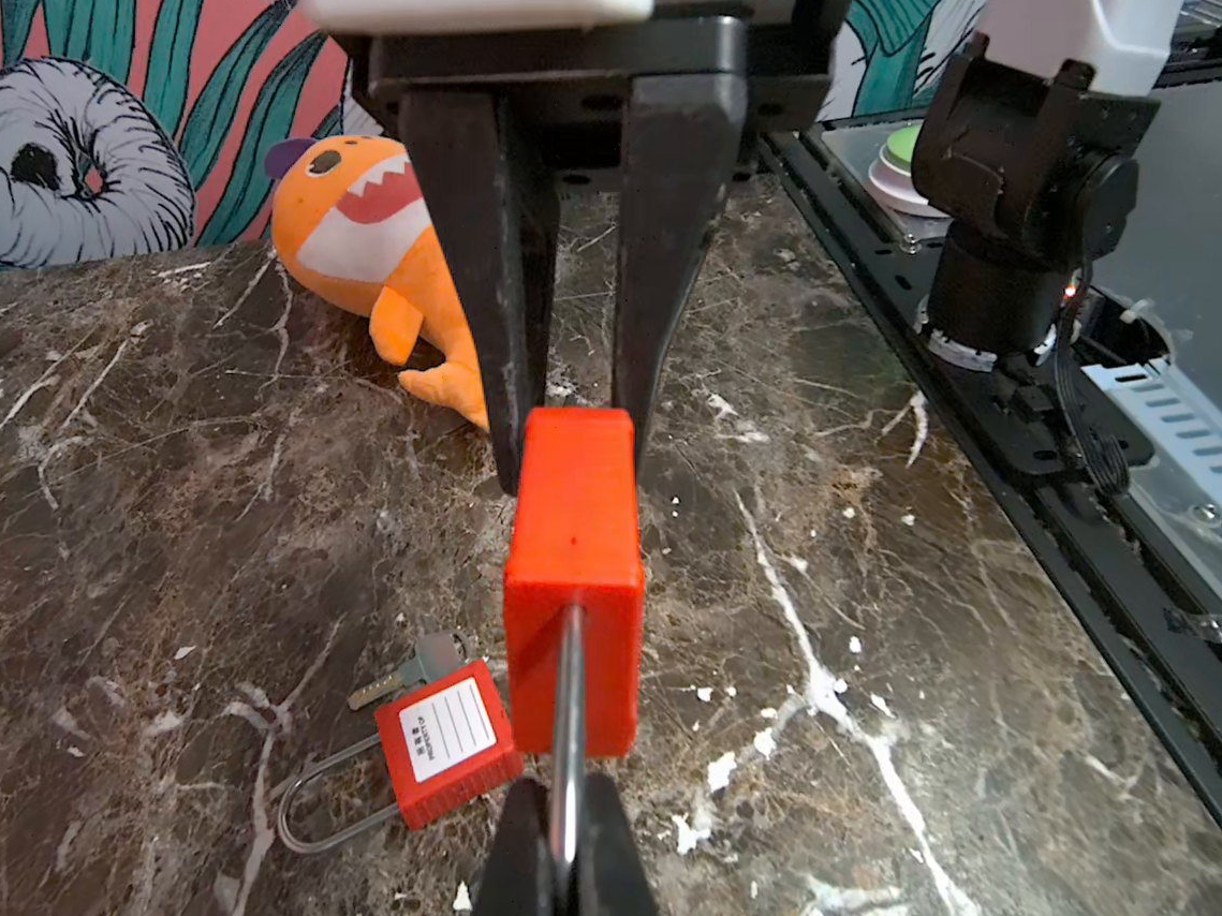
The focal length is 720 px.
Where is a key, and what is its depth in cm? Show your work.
Pixel: (439, 654)
Endpoints: (352, 693), (458, 643)
Size in pixels = √((458 − 352)² + (693 − 643)²) = 117 px
Actual size ≈ 4.7 cm
Distance from the camera = focal length × actual size / size in pixels = 720 × 4.7 / 117 = 28.9 cm
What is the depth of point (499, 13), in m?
0.066
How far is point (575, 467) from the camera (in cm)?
12.4
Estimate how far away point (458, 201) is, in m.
0.138
